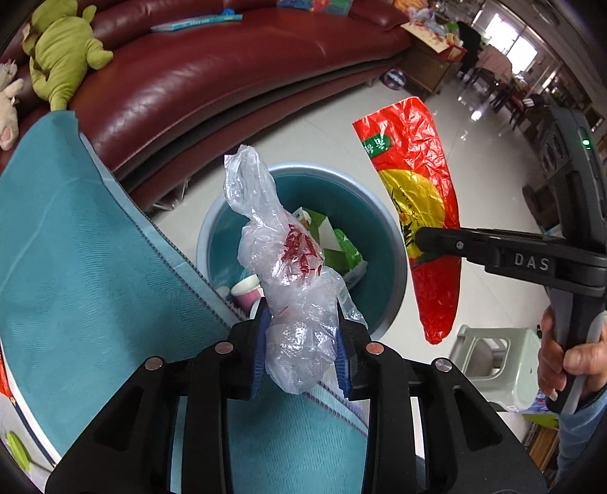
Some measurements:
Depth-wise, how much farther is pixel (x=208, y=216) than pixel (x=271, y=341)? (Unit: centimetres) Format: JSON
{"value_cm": 13.3}
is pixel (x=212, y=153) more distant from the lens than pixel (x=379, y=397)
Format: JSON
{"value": true}
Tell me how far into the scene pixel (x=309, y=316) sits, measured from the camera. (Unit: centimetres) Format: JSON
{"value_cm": 10.2}
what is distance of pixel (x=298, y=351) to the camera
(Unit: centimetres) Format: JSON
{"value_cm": 9.4}
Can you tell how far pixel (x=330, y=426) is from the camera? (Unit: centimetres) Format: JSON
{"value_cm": 13.0}
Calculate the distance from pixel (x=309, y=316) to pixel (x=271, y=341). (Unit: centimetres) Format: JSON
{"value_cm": 2.0}
